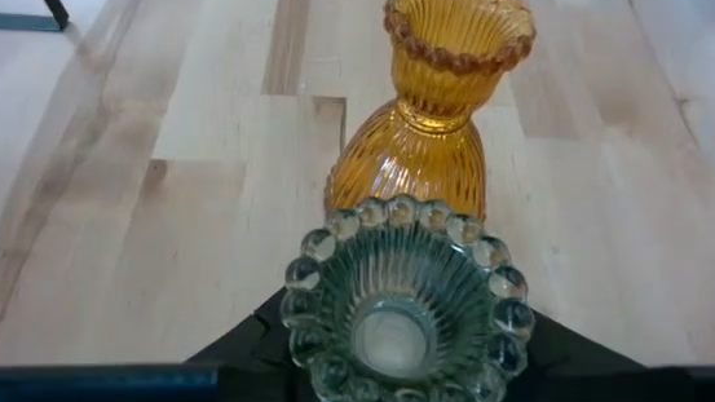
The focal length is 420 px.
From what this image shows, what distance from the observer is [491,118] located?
0.212m

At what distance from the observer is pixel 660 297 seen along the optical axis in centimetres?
16.8

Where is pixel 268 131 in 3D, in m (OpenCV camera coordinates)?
(-0.042, -0.033, 0.197)

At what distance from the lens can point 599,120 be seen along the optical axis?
0.714 ft

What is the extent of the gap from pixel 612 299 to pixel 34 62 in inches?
11.45

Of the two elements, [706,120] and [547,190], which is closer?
[547,190]

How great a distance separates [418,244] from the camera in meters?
0.079

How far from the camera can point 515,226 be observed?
18.1 cm

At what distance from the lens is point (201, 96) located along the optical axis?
20.5 cm

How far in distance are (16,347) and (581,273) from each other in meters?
0.212

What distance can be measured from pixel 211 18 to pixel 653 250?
0.250 metres

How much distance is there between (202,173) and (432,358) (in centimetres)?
13.9

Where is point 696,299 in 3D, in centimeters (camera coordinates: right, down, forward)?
(13.6, 3.9, 16.9)

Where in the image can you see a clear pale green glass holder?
[401, 318]

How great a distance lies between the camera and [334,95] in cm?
21.2

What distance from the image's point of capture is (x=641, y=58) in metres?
0.247

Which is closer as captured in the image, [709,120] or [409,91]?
[409,91]

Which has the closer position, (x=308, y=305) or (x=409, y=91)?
(x=308, y=305)
